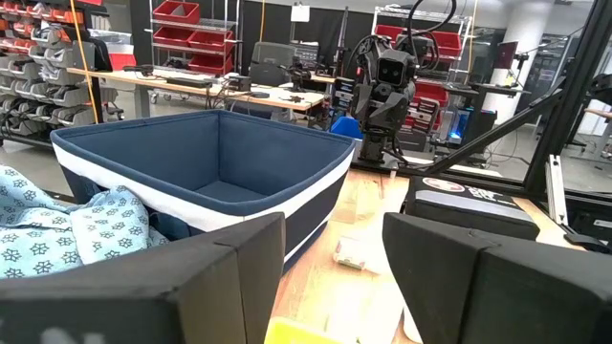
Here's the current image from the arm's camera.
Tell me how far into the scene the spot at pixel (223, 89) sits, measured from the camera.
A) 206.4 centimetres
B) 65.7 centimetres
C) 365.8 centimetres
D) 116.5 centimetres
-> A
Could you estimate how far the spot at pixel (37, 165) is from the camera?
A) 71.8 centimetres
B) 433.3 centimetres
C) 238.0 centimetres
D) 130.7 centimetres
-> C
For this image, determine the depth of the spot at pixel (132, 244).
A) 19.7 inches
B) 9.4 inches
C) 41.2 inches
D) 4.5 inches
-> B
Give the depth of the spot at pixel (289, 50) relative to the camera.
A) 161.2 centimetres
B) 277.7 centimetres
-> B
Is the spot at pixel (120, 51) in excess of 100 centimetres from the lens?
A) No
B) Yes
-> B
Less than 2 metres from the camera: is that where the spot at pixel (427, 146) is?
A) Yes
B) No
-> B
